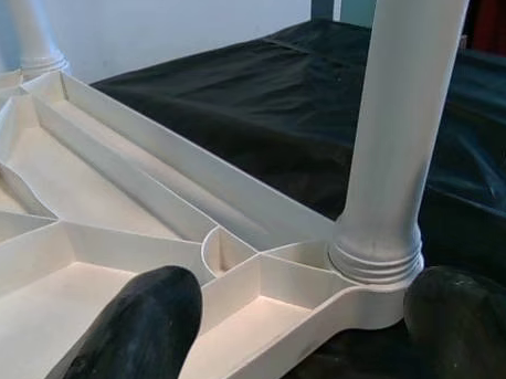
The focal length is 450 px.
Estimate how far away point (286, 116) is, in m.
0.469
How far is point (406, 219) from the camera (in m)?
0.229
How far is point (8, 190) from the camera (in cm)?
32.8
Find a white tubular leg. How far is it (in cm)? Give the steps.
Position in the image: (376, 246)
Edge pixels: (358, 126), (435, 139)
Size in the image = sqrt((435 - 358)^2 + (139 - 126)^2) = 78 px
Real size ≈ 3.6 cm
Distance from the camera = focal length * real size / size in the image = 450 * 3.6 / 78 = 20.8 cm
